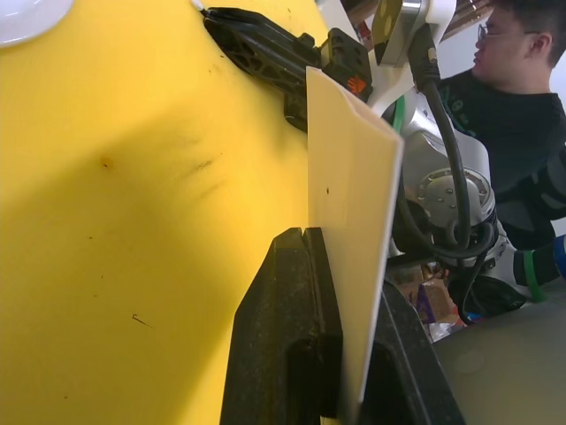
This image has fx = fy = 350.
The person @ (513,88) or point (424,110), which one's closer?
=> point (424,110)
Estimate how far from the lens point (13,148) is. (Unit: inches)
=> 3.6 in
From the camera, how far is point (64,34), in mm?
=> 115 mm
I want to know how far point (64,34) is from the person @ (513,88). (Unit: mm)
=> 1028 mm
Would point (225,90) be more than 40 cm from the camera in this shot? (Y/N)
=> N
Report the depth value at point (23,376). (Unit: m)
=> 0.077 m
